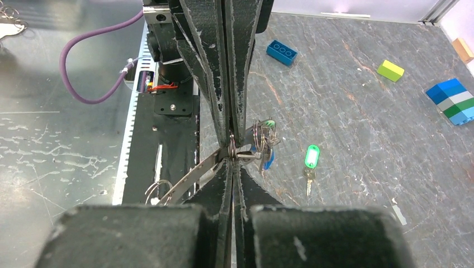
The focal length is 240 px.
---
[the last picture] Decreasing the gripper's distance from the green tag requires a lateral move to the right.
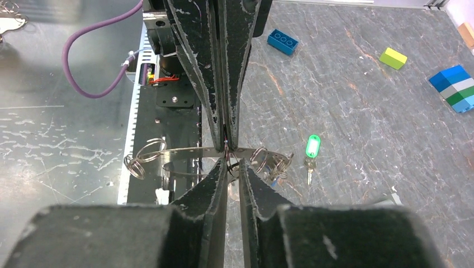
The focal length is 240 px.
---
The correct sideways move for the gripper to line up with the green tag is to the right.
